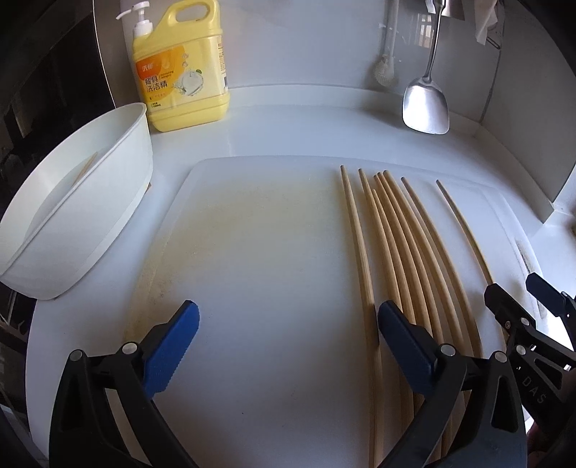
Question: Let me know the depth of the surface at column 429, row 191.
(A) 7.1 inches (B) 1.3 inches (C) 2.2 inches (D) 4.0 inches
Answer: A

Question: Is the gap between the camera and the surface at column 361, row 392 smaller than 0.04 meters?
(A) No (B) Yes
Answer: A

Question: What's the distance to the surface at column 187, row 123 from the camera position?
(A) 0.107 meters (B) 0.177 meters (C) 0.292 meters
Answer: C

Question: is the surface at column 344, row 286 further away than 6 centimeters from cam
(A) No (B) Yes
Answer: B

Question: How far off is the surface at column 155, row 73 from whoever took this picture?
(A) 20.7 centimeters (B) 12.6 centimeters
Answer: A

